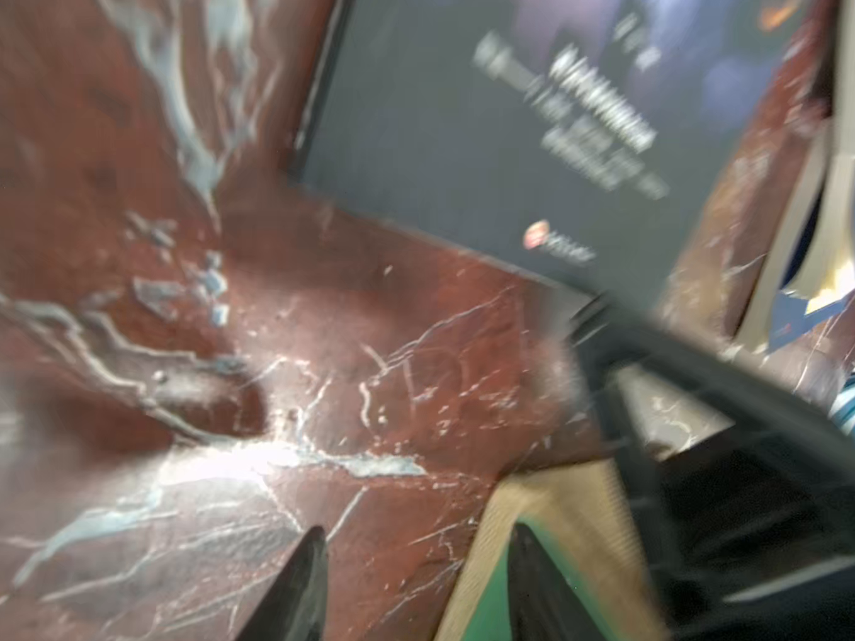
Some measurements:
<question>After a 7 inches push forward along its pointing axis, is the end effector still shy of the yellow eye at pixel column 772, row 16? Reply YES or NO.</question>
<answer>NO</answer>
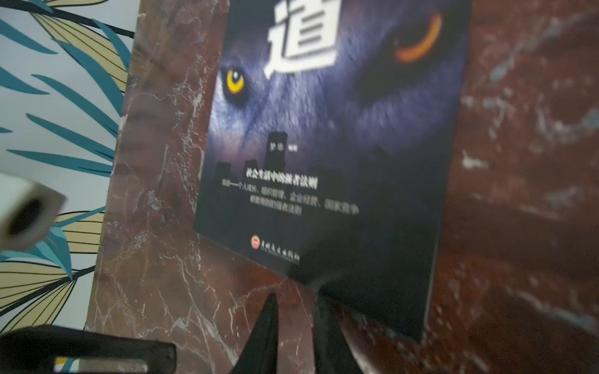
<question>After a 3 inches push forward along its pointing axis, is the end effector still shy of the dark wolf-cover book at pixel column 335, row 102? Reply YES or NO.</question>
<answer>NO</answer>
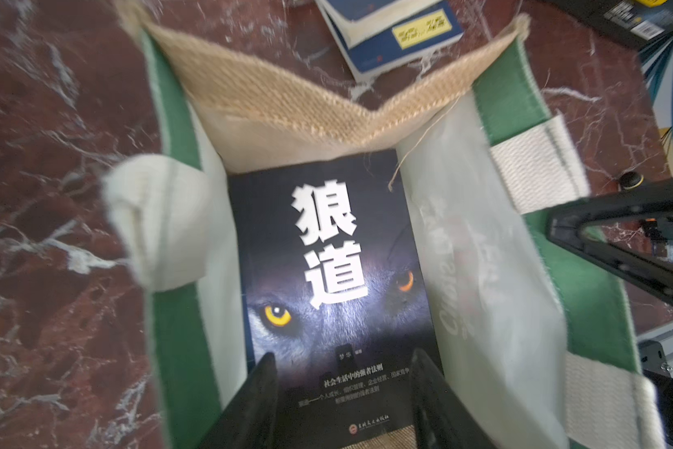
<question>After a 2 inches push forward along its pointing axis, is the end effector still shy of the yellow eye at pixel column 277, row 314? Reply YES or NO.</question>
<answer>YES</answer>
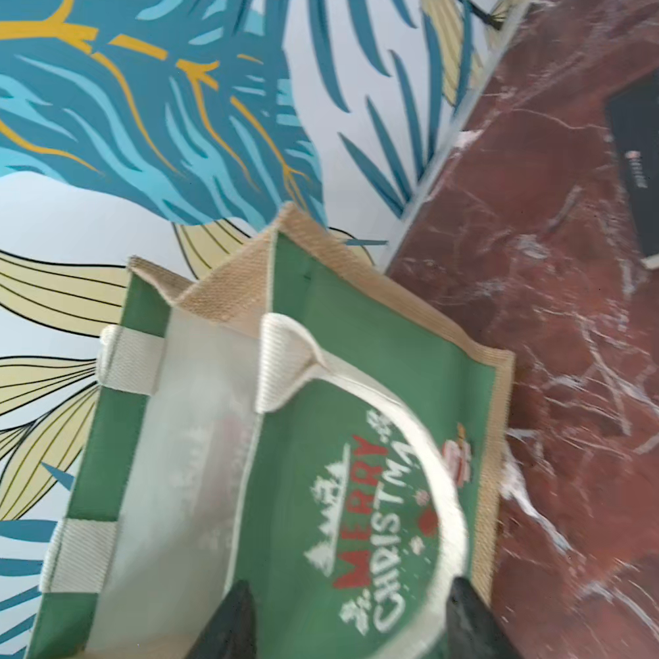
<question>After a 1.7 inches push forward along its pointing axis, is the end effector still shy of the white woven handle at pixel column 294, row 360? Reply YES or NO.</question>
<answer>YES</answer>
